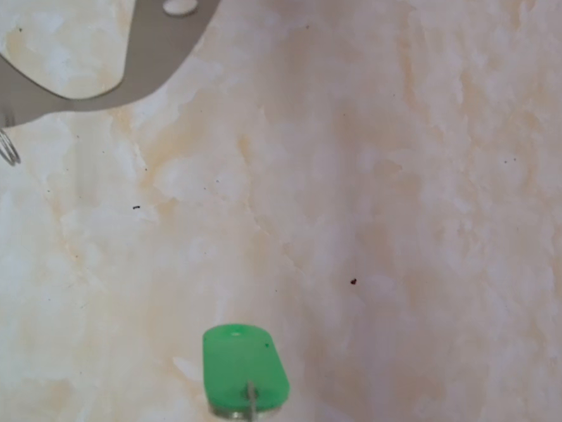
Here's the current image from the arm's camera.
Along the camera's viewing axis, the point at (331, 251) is 27.1 centimeters out.
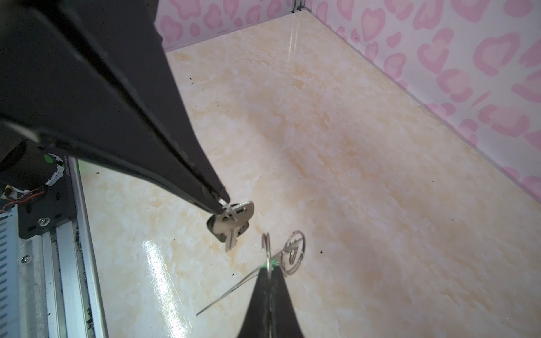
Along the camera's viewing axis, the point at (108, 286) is 27.1 centimeters out.
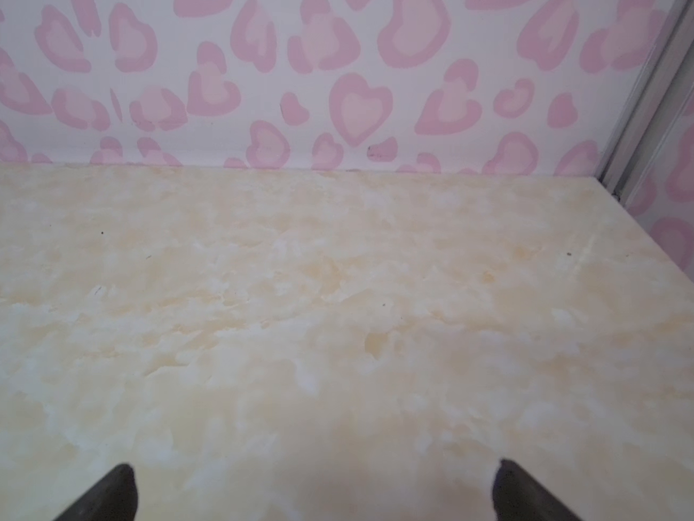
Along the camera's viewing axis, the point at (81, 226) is 33.5 centimeters out.
